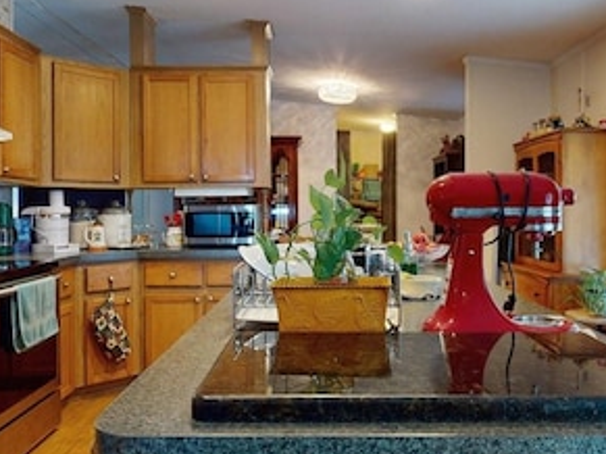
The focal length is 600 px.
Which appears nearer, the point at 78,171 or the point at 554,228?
the point at 554,228

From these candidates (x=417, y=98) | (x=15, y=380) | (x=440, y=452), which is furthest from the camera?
(x=417, y=98)

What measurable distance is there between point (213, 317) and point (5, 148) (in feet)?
7.78

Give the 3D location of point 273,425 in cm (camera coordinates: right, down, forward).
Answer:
(-4, 23, 71)

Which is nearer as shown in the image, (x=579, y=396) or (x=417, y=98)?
(x=579, y=396)

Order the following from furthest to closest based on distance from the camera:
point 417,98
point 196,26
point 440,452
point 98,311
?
point 417,98 > point 196,26 > point 98,311 > point 440,452

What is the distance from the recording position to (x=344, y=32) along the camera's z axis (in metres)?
4.18

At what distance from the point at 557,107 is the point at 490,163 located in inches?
25.1

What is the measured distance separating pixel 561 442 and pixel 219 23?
3.95 meters

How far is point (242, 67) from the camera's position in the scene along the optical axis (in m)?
4.08

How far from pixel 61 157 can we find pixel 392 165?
5.20 metres

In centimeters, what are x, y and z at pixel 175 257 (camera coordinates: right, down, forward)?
(-83, 19, 385)

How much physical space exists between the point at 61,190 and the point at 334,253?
3.42 meters

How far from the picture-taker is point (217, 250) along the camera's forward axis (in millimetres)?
3925

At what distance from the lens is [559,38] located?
4041 mm

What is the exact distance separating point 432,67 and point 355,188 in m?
3.80

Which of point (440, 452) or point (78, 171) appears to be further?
point (78, 171)

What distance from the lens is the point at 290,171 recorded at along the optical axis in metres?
7.05

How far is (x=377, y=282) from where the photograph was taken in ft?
3.58

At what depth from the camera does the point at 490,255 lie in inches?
191

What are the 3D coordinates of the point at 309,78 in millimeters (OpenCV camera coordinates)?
(48, -1449, 5779)

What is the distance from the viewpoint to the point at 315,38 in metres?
4.39

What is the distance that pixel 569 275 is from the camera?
3.68 meters
